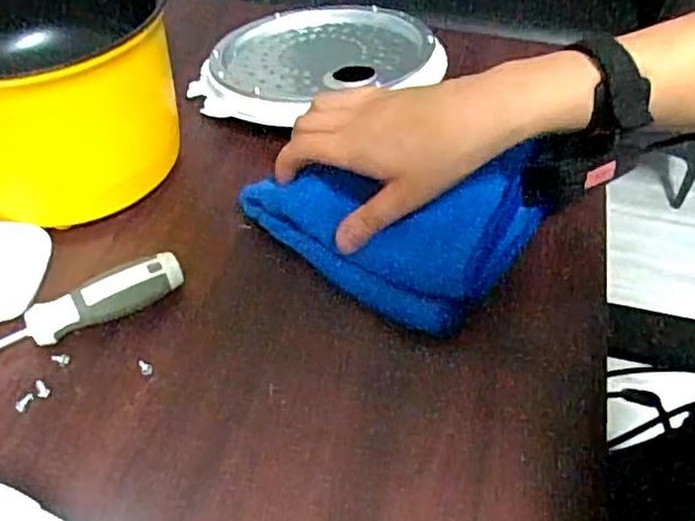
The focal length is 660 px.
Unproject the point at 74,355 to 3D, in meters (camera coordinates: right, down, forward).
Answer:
(-0.155, 0.054, 0.373)

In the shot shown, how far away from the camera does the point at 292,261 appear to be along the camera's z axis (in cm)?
42.1

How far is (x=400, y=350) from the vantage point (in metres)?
0.389

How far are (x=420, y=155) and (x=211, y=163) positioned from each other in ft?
0.656

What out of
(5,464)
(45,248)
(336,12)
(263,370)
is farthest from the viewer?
(336,12)

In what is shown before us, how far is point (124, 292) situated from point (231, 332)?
66 mm

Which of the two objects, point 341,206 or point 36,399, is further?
point 341,206

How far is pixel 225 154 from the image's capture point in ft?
1.683

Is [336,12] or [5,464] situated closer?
[5,464]

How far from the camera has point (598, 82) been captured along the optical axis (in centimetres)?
37.7

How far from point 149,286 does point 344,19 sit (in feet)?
1.172

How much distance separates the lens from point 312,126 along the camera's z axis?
1.389 feet

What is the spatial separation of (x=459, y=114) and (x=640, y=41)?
11.9cm

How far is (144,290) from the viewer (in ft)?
1.263

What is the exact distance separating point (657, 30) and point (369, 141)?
7.23 inches

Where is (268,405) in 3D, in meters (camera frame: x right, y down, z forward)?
(-0.043, 0.080, 0.365)

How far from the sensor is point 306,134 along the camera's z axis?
418 millimetres

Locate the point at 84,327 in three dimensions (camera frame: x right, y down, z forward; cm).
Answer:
(-15.2, 3.9, 38.0)

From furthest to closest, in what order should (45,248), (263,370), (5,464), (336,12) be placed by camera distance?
(336,12) → (45,248) → (263,370) → (5,464)

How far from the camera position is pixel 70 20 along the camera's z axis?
473 mm

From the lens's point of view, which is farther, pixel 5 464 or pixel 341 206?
pixel 341 206

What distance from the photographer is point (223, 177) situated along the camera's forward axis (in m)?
0.516

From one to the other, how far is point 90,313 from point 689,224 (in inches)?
19.67
